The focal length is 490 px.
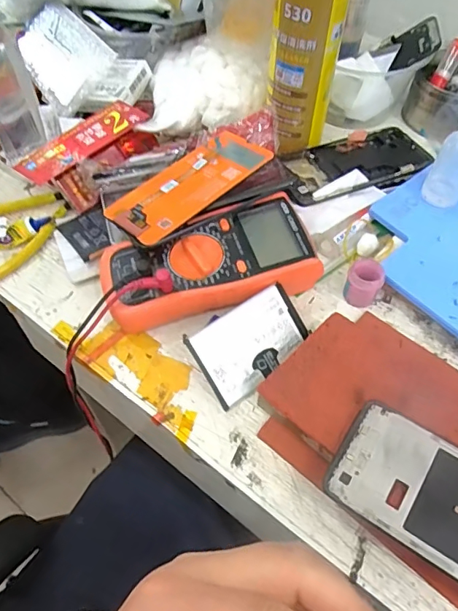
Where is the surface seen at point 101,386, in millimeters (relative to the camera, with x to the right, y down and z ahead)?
(-146, 93, 556)

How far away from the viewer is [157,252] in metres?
0.414

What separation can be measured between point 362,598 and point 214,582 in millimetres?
58

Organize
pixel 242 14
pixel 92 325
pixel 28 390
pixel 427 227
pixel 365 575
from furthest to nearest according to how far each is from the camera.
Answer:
1. pixel 28 390
2. pixel 242 14
3. pixel 427 227
4. pixel 92 325
5. pixel 365 575

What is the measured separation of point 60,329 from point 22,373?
2.215ft

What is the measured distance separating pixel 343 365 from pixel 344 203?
18.9cm

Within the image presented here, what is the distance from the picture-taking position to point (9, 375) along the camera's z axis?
100.2 cm

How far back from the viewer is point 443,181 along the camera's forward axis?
0.458 m

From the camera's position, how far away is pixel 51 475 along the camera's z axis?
3.963 feet

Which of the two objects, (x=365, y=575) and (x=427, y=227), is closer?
(x=365, y=575)

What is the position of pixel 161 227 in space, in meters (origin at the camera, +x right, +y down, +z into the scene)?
(-0.058, -0.067, 0.416)

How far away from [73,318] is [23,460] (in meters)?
0.887

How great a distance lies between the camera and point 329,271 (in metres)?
0.456

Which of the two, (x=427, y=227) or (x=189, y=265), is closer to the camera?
(x=189, y=265)

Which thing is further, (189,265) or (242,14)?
(242,14)

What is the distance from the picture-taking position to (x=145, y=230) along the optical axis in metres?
0.414

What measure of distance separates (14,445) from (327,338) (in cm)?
100.1

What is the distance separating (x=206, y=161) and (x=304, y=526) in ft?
1.066

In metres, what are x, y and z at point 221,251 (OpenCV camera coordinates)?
(-0.006, -0.045, 0.411)

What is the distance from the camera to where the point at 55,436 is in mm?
1194

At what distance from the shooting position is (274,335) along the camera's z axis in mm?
393

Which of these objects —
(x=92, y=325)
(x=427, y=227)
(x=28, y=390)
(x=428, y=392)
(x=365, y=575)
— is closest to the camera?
(x=365, y=575)

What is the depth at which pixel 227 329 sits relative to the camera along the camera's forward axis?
1.252ft
